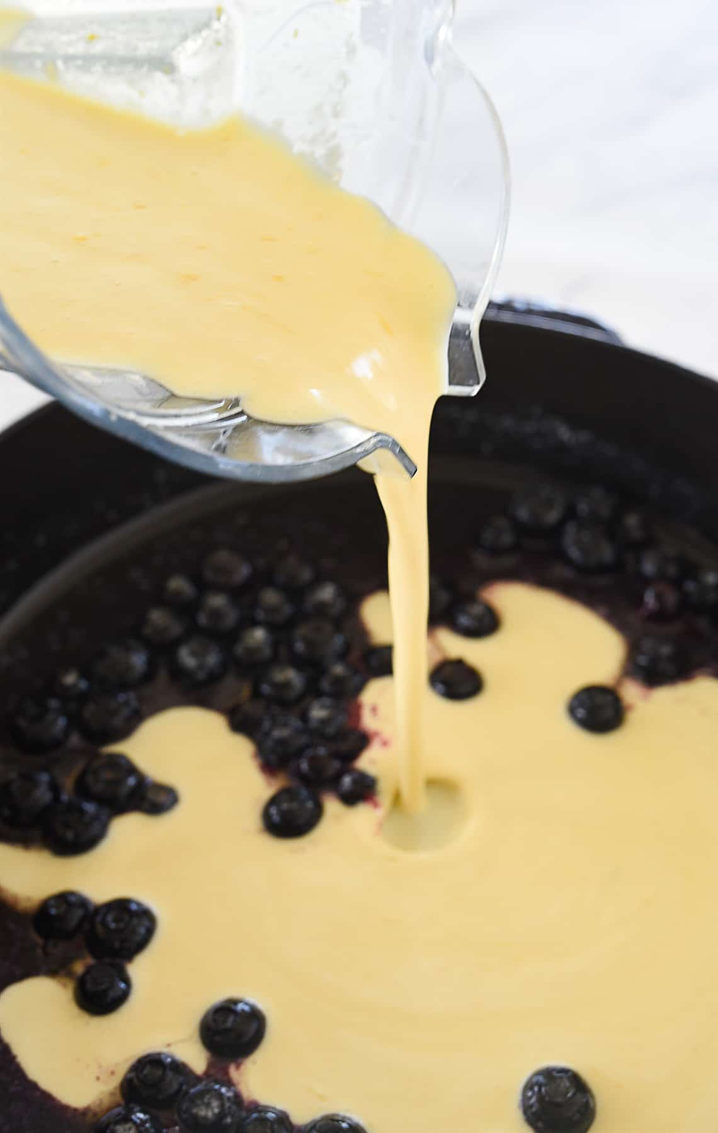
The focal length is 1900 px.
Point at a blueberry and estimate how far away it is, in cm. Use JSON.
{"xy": [157, 1081], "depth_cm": 36.4}
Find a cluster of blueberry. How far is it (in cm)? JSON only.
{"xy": [101, 943], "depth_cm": 38.5}
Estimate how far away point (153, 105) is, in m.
0.35
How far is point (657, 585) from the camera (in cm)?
45.6
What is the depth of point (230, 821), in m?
0.41
